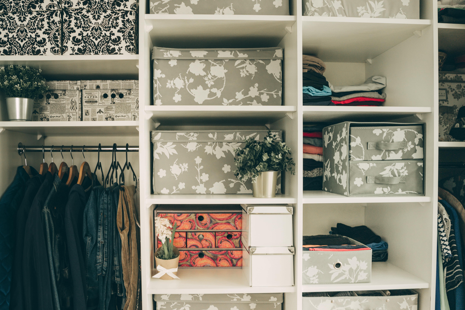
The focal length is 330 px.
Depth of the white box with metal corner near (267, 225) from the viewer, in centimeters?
121.4
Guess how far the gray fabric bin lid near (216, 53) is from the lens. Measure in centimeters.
128.8
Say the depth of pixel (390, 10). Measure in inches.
48.0
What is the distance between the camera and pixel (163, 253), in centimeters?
128.5
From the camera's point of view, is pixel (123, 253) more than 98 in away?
no
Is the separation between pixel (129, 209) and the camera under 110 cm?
no
